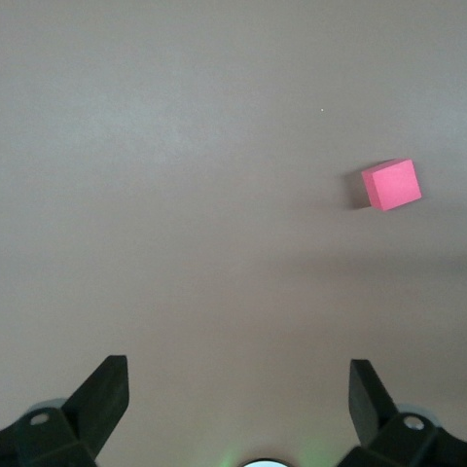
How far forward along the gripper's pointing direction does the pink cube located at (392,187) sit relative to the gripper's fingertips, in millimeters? The pink cube located at (392,187) is 391 mm ahead.
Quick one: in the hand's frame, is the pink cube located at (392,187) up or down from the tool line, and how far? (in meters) For the arm to point straight at the pink cube located at (392,187), its up/down shift in the end effector's frame is 0.101 m up.
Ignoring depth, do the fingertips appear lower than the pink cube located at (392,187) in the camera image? Yes.
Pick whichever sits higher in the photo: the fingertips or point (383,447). The fingertips are higher in the photo.
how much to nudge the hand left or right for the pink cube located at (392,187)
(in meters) Just about 0.197 m to the right.
